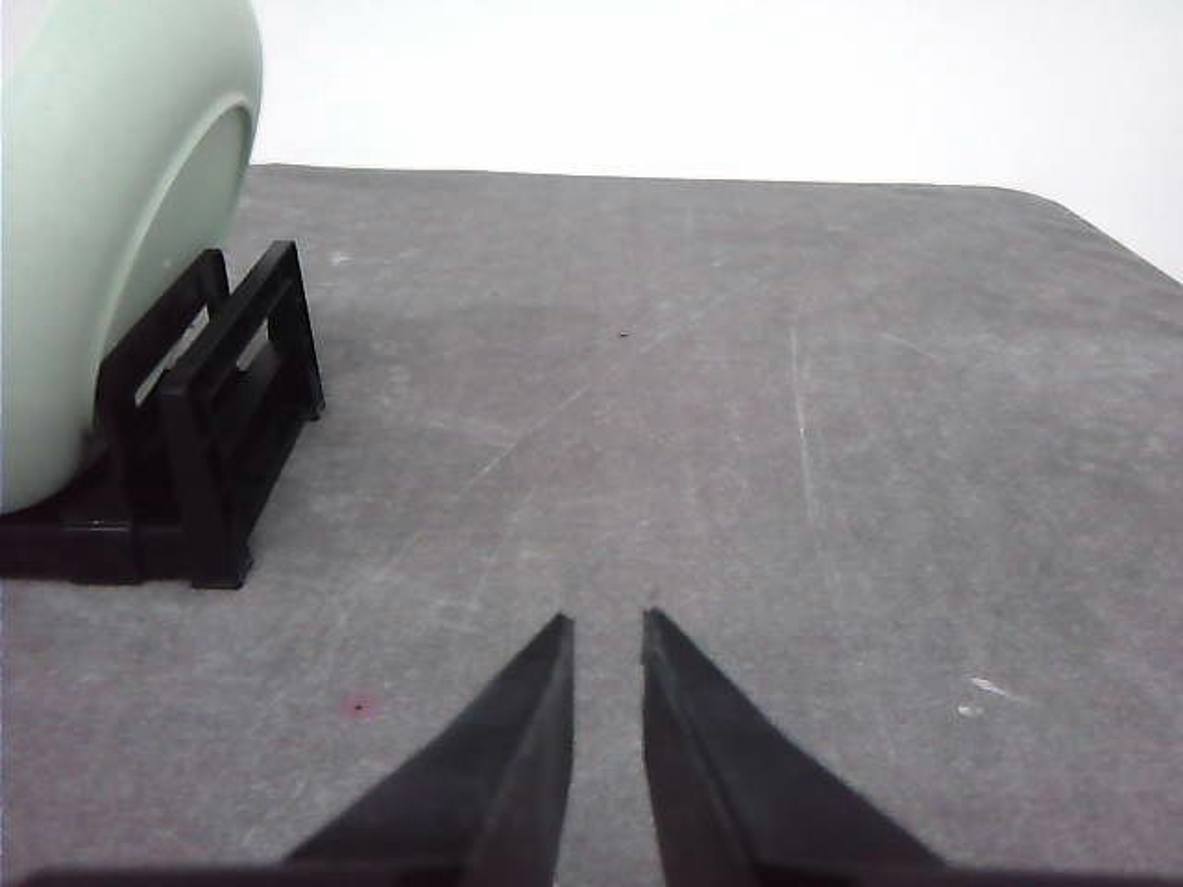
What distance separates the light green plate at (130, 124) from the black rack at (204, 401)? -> about 0.082 m
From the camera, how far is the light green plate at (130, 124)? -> about 0.210 m
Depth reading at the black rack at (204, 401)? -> about 0.257 m
